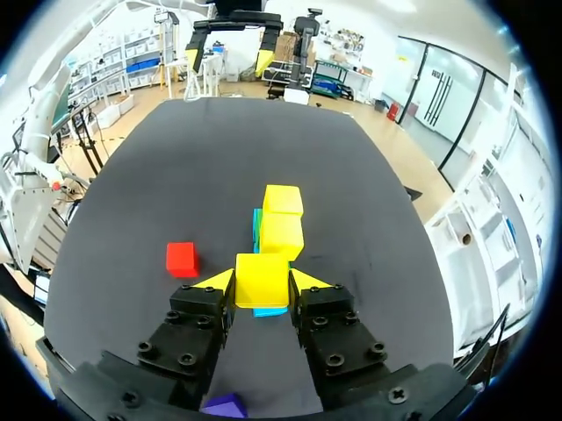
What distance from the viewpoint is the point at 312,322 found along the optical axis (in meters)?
0.06

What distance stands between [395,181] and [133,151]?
59.8 cm

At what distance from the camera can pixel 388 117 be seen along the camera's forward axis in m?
3.39

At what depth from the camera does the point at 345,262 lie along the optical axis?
8.68 inches

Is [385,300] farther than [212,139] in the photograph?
No

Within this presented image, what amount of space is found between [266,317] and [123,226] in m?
0.23

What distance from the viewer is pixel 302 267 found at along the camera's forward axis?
211 millimetres

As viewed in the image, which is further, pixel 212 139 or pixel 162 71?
pixel 162 71

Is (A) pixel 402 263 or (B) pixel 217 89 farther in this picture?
(B) pixel 217 89

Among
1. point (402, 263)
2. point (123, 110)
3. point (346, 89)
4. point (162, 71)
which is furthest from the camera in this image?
point (346, 89)

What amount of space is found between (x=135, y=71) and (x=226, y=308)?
5.04 m

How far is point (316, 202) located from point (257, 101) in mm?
424

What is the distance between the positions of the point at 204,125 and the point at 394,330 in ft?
1.74

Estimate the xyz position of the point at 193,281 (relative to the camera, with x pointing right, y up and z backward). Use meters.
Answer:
(-0.084, -0.087, -0.182)

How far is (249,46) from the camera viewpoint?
2832 millimetres

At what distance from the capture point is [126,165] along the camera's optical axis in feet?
0.93

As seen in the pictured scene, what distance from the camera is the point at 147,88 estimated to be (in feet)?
9.93

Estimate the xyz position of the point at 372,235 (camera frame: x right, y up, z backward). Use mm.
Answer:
(161, -49, -254)

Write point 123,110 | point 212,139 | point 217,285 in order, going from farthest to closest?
point 123,110, point 212,139, point 217,285

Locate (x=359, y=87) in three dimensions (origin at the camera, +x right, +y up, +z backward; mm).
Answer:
(2245, 2909, -3529)

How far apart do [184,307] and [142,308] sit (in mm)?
152

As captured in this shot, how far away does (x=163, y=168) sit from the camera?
0.29 meters

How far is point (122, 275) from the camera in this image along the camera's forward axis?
164 mm
